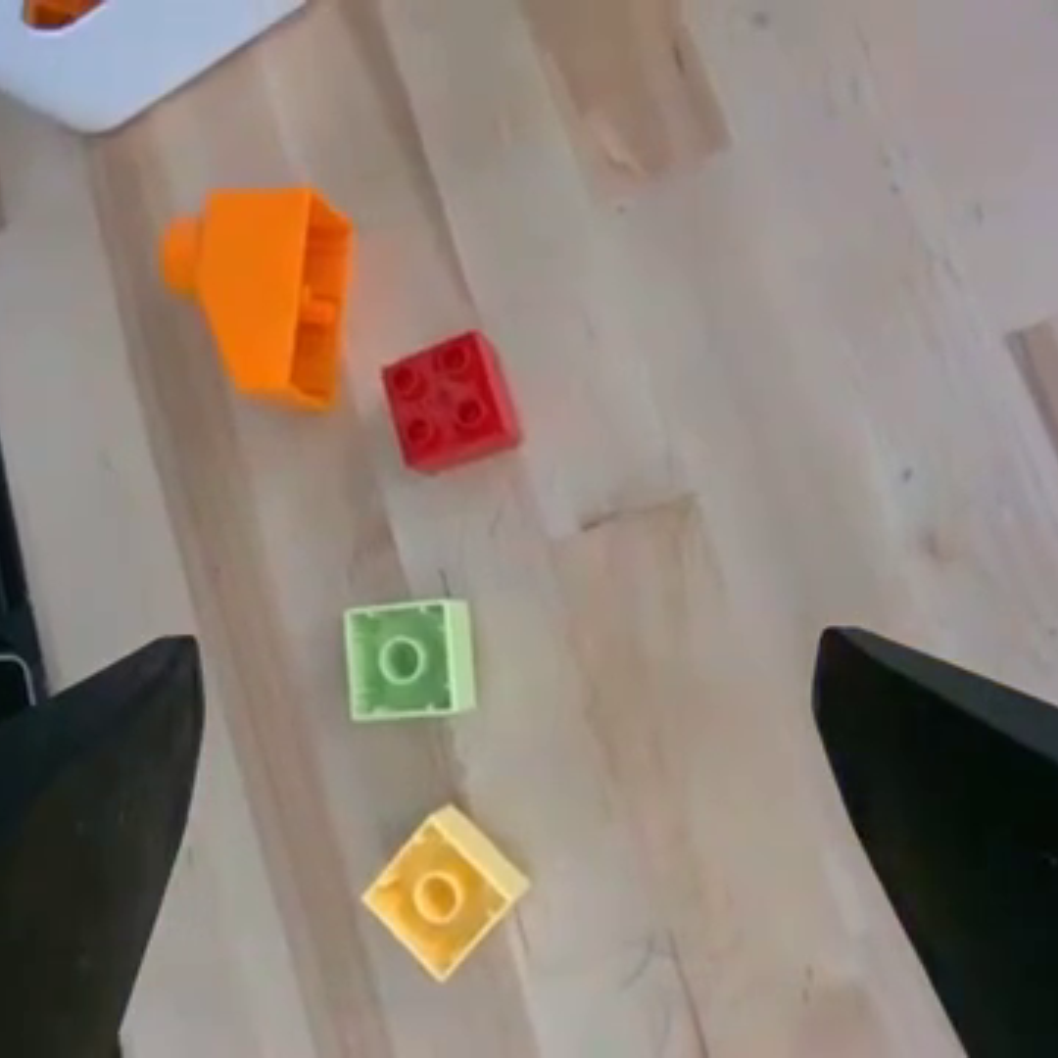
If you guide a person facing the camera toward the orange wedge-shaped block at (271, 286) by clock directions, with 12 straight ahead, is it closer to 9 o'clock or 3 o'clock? 3 o'clock
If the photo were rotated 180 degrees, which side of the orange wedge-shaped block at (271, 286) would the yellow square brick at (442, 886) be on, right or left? left
